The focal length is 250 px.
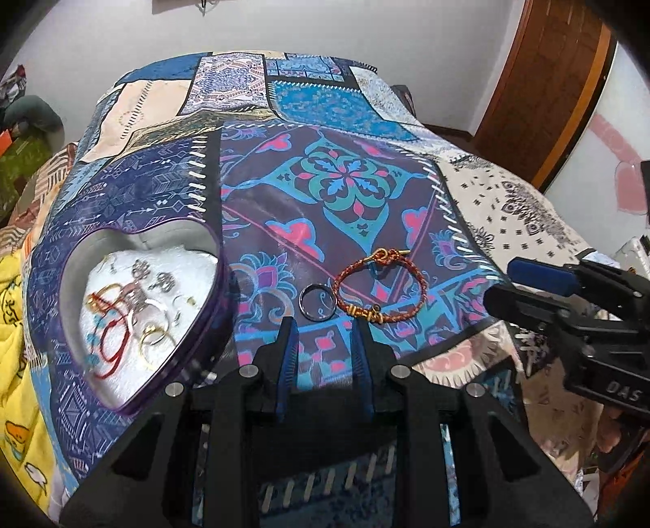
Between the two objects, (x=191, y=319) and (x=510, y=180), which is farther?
(x=510, y=180)

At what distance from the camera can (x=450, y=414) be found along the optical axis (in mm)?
61

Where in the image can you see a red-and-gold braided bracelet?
(380, 288)

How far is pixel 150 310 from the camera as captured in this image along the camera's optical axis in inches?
3.66

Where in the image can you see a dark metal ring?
(317, 303)

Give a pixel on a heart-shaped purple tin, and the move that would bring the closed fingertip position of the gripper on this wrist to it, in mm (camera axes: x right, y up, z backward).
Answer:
[211, 317], offset (-49, 11, 32)

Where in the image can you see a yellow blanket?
(16, 358)

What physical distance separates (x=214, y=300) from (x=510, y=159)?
2.071 m

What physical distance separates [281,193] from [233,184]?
3.7 cm

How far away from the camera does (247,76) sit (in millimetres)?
431

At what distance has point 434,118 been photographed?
5.158 feet

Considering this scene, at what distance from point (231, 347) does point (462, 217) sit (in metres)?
0.211

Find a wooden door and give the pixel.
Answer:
(544, 81)

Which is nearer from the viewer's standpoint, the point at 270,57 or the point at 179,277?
the point at 179,277

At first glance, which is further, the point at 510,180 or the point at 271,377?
the point at 510,180

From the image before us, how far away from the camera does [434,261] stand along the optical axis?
6.89 inches

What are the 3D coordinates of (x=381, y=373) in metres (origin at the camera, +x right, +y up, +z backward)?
(0.019, -0.039, -0.079)

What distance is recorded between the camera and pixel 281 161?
6.95 inches

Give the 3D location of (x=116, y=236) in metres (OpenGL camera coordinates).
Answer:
(-0.119, 0.014, -0.104)

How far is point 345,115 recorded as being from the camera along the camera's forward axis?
41.6 centimetres

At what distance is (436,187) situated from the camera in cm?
20.7

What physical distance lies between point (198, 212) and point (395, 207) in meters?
0.143
